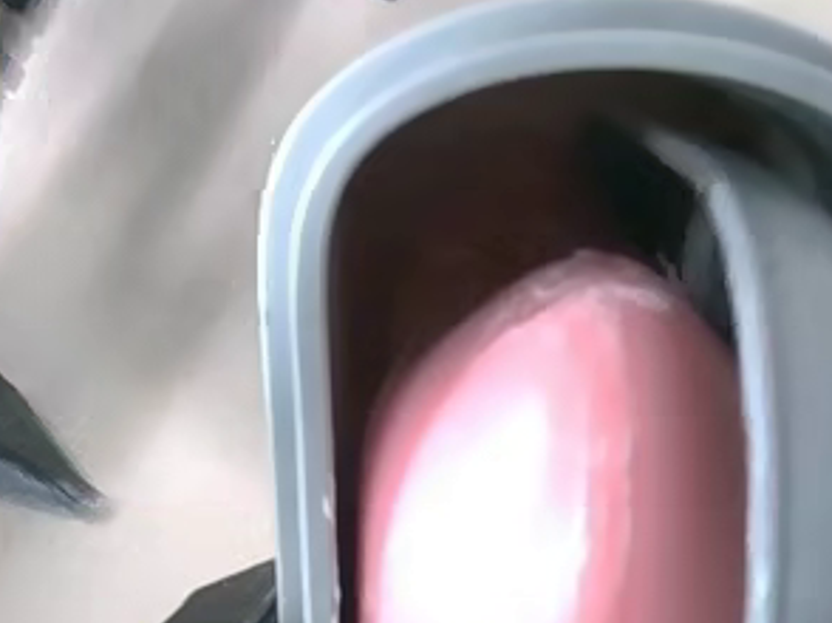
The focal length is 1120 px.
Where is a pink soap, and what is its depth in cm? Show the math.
Pixel: (544, 607)
Edge pixels: (357, 615), (740, 615)
Apparent size = 740 - 357 = 383 px
Actual size ~ 2.1 cm
Distance from the camera = focal length * actual size / apparent size = 1120 * 2.1 / 383 = 6.1 cm
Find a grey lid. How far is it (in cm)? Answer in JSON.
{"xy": [810, 494], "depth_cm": 5.5}
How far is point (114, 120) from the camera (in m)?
0.260
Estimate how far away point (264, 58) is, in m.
0.229
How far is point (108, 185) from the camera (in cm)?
25.5
